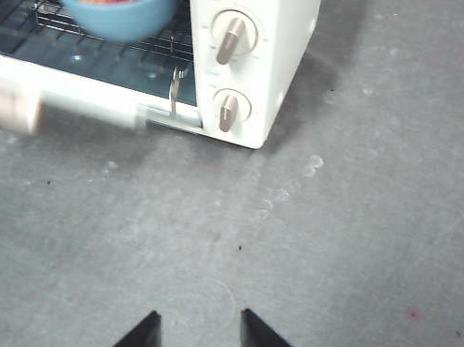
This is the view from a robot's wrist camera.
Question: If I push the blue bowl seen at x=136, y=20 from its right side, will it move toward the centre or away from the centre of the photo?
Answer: away from the centre

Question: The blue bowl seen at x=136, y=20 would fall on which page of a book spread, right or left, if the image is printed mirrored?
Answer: right

